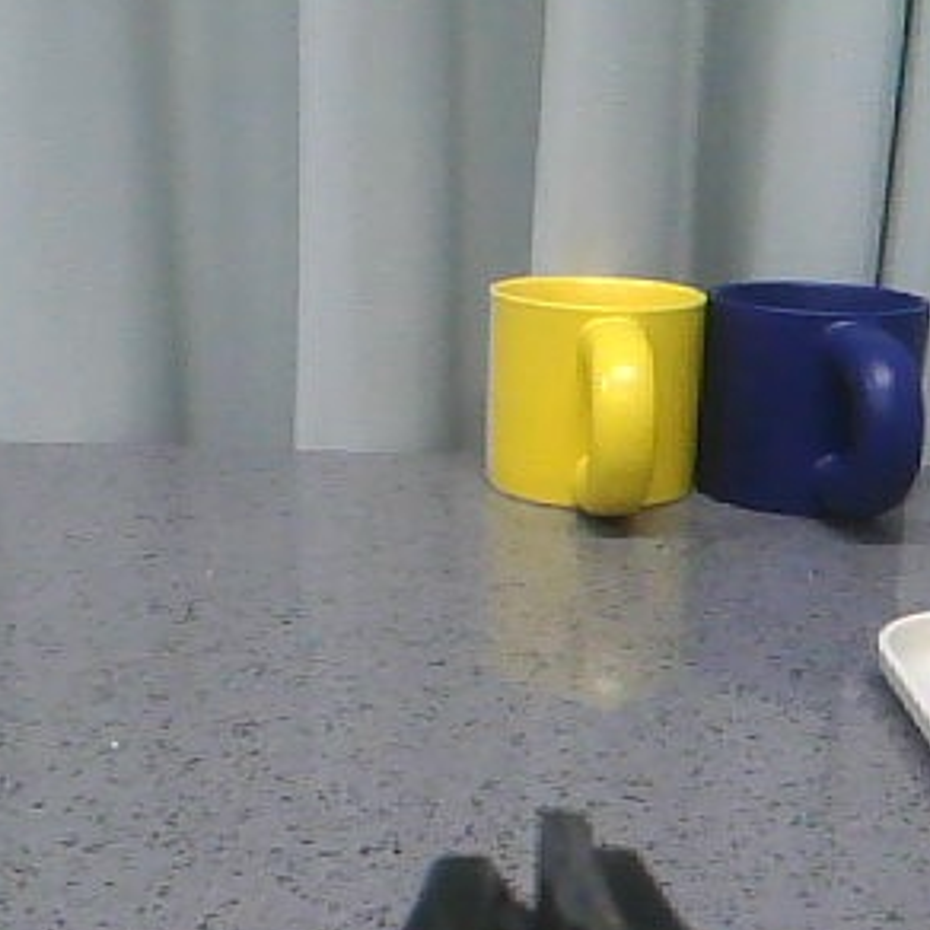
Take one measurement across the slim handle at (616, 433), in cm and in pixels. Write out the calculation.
Physical size ≈ 7.2 cm
Endpoints: (611, 515), (624, 321)
Apparent size = √((624 - 611)² + (515 - 321)²) = 194 px
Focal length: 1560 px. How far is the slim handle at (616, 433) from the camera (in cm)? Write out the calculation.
Depth = focal length × physical size / apparent size = 1560 × 7.2 / 194 = 57.9 cm
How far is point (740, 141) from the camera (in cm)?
67.7
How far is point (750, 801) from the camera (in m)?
0.38
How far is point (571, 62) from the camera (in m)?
0.65
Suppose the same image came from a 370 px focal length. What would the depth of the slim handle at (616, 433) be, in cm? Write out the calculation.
Depth = focal length × physical size / apparent size = 370 × 7.2 / 194 = 13.7 cm
